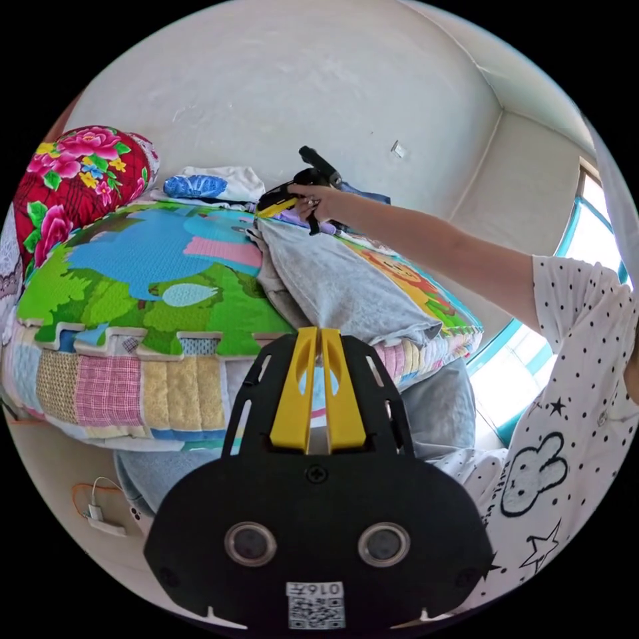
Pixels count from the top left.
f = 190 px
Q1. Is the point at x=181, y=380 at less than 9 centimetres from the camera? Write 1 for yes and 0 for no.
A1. 0

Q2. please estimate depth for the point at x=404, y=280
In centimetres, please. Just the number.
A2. 71.6

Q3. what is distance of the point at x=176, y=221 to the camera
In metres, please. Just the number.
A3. 0.374

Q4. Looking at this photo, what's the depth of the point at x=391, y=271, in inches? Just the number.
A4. 29.1

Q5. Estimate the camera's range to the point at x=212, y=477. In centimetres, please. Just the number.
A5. 4.0

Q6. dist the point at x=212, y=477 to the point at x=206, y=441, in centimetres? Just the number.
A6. 18.0

